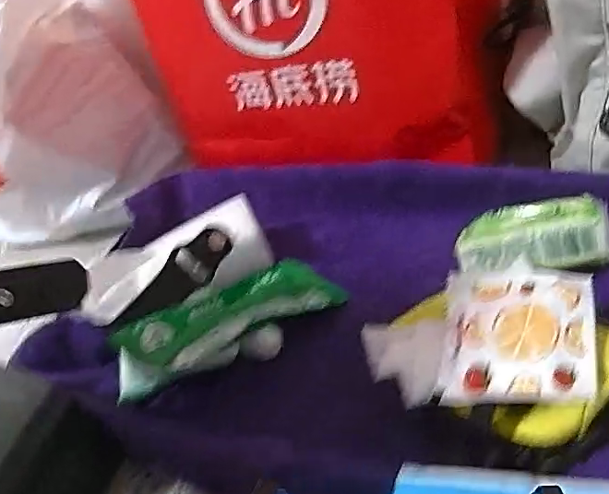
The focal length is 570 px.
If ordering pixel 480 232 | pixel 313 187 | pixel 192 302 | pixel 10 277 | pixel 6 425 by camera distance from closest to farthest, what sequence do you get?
pixel 10 277
pixel 6 425
pixel 480 232
pixel 192 302
pixel 313 187

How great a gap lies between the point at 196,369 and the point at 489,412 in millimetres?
151

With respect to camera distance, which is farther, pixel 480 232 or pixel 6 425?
pixel 480 232

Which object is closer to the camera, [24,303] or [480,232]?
[24,303]

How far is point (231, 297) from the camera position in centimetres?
30.3

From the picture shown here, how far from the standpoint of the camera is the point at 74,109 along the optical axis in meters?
0.409

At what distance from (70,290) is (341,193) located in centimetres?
21.6

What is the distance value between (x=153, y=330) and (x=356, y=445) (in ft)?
0.384

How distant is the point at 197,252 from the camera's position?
0.319 metres

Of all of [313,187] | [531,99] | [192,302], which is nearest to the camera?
[192,302]

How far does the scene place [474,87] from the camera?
332mm

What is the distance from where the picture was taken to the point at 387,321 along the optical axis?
0.294 m

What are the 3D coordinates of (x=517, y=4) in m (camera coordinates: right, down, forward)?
(0.136, -0.174, 0.348)

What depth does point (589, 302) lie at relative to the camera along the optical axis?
208mm

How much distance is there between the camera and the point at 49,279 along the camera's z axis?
18.8 cm

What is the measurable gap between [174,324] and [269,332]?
0.162 ft

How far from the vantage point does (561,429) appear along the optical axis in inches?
7.02

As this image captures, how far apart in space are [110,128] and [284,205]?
6.33 inches

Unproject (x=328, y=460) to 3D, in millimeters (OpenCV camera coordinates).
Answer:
(8, 79, 201)

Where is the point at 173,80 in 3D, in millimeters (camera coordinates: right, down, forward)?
(-101, -127, 412)

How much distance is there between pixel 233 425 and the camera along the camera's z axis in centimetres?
26.7

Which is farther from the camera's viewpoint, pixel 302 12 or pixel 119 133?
pixel 119 133

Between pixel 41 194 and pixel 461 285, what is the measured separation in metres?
0.351
